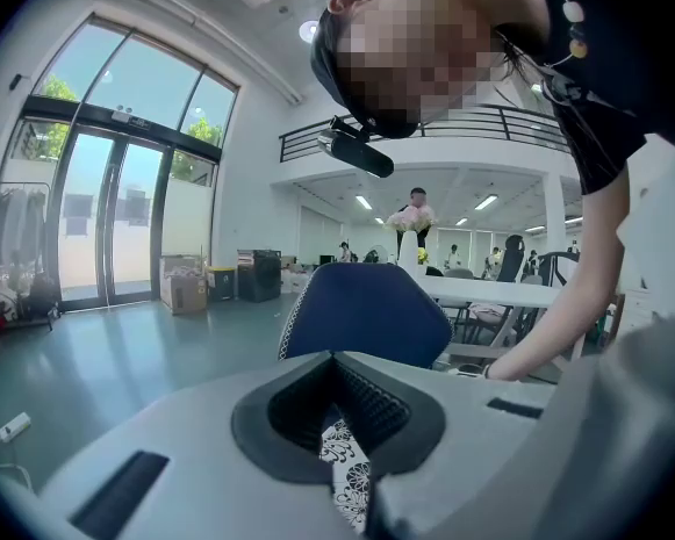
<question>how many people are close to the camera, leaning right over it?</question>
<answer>Just one</answer>
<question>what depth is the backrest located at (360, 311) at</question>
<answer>The depth is 0.38 m.</answer>
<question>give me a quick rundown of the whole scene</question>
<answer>It's a bright, high-ceilinged indoor space with tall glass doors on the left and a railed mezzanine at the back. A blue chair sits in front of the camera, with a white table, a vase of pink flowers and more chairs behind it. Boxes stand along the wall near the doors, and other people are visible in the background.</answer>
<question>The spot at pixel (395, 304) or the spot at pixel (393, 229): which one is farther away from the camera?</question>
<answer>The spot at pixel (393, 229), it's more distant.</answer>
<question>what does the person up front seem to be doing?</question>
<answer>They seem to be leaning over and reaching down beside the camera, though what they're handling isn't clear.</answer>
